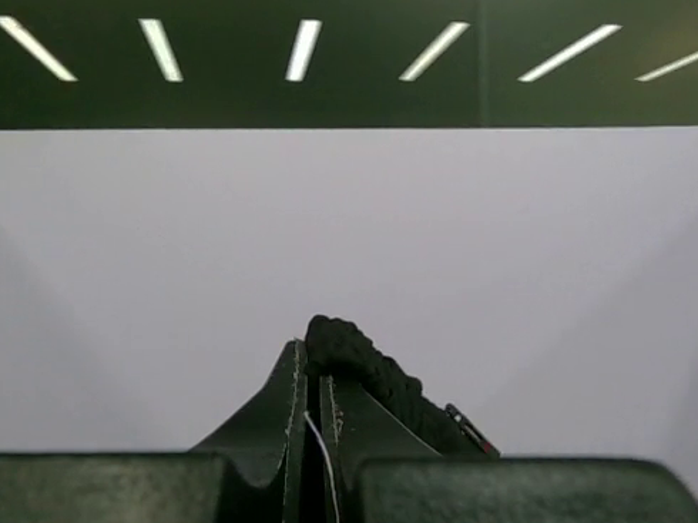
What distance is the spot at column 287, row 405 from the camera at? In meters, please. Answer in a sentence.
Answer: The spot at column 287, row 405 has a depth from the camera of 0.097m.
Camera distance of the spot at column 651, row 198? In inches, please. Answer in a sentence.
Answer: Along the camera's viewing axis, the spot at column 651, row 198 is 33.0in out.
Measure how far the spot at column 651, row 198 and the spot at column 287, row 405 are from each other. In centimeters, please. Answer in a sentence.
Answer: As the crow flies, the spot at column 651, row 198 to the spot at column 287, row 405 is 87.9cm.
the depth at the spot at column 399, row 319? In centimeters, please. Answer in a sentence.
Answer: From where the picture was taken, the spot at column 399, row 319 is about 76.5cm away.
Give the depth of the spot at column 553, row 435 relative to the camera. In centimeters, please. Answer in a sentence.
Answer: The z-distance from the camera to the spot at column 553, row 435 is 80.5cm.
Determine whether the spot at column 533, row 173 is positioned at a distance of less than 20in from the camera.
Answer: No.
